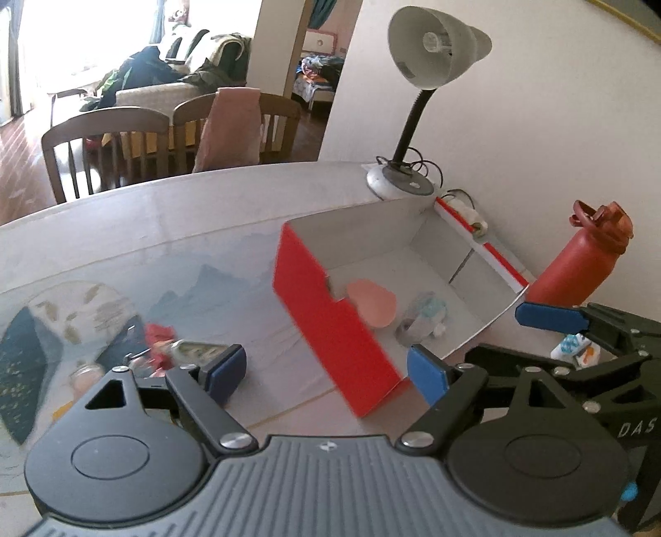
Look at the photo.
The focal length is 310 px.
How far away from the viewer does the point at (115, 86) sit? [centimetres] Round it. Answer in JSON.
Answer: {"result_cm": 132}
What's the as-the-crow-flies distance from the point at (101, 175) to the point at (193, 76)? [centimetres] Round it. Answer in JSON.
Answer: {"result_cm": 86}
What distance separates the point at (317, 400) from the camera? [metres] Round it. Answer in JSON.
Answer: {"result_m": 0.31}
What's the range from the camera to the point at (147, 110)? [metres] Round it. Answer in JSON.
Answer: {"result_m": 0.68}
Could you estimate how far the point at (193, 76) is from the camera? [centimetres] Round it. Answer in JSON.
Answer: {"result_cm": 141}
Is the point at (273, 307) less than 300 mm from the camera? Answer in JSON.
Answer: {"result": false}
